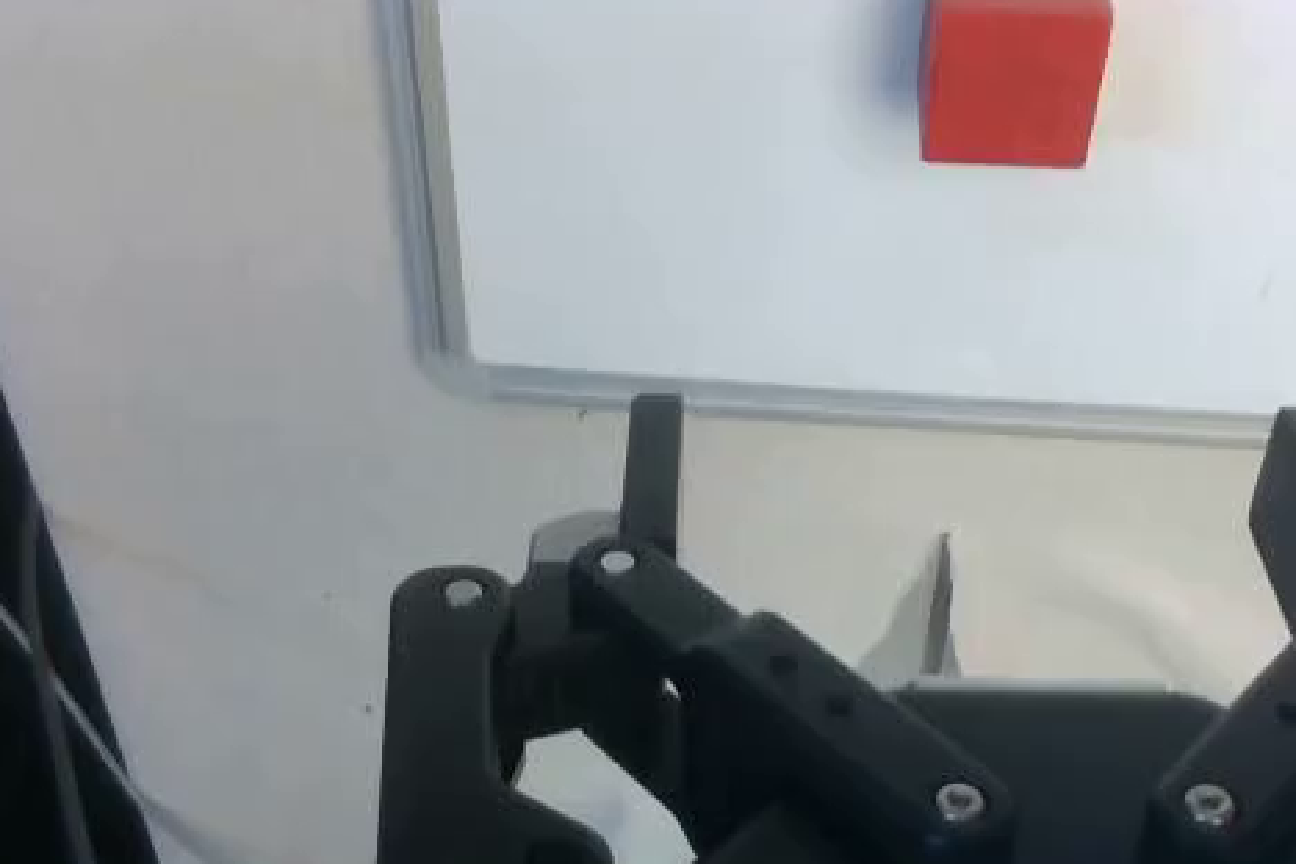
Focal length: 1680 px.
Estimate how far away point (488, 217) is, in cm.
58.4
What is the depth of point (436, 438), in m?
0.666
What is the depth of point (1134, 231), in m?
0.579
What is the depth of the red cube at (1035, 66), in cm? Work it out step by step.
Real size ≈ 5.1 cm
Edges: (922, 61), (1104, 70)
Apparent size = √((1104 - 922)² + (70 - 61)²) = 182 px
Distance from the camera = focal length × real size / apparent size = 1680 × 5.1 / 182 = 47.1 cm
